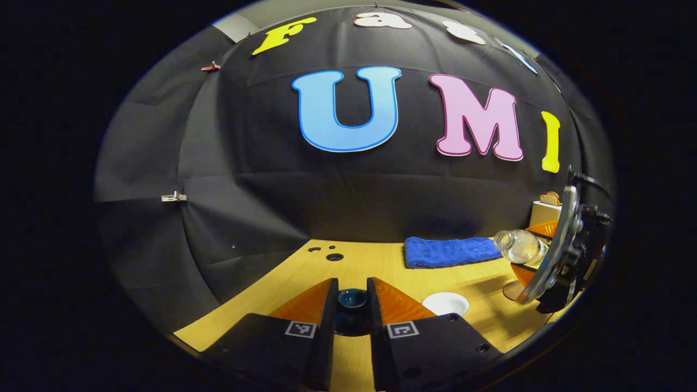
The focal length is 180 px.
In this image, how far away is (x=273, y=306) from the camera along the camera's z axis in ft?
0.84

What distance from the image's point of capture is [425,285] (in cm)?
32.8

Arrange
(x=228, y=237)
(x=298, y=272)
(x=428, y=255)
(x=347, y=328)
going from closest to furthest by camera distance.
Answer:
(x=347, y=328) < (x=298, y=272) < (x=428, y=255) < (x=228, y=237)

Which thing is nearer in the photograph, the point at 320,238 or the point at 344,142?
the point at 344,142

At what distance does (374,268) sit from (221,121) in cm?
79.8

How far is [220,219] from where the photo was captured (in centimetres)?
50.9

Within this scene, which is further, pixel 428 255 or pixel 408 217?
pixel 408 217

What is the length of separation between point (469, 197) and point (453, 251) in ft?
0.65

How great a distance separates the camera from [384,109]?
0.42m

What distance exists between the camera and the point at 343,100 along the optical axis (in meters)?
0.43

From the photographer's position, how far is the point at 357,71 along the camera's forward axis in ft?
1.29

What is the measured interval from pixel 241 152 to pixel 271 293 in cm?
52.6

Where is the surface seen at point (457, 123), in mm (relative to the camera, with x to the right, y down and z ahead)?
(321, -248, 392)

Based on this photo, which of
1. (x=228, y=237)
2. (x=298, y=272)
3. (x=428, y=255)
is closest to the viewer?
(x=298, y=272)

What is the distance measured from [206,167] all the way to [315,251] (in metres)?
0.55

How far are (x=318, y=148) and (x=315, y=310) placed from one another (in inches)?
18.46

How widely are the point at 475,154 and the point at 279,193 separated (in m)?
0.66

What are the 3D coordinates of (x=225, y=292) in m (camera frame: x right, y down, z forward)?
(-0.502, 0.437, 0.467)

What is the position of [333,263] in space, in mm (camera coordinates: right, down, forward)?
(-45, 224, 481)

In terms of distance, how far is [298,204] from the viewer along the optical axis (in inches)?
23.06

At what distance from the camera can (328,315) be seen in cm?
8.2

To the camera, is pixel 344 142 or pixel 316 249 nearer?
pixel 344 142

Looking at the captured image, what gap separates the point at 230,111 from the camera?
46.2 centimetres
